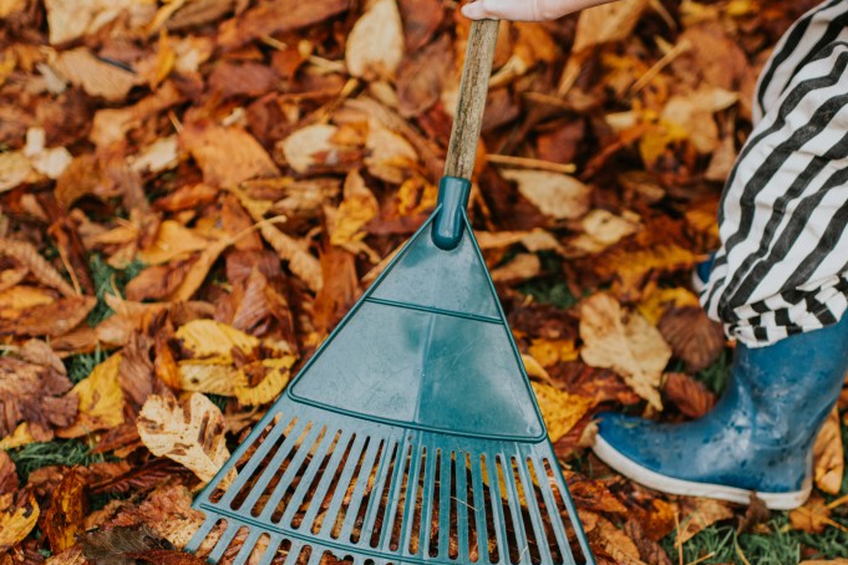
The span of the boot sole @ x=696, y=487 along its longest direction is 202 mm.
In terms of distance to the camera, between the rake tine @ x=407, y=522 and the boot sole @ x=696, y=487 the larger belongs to the boot sole.
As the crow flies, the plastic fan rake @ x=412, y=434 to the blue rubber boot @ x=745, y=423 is 321 mm.
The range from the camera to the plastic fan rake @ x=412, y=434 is 873 mm.
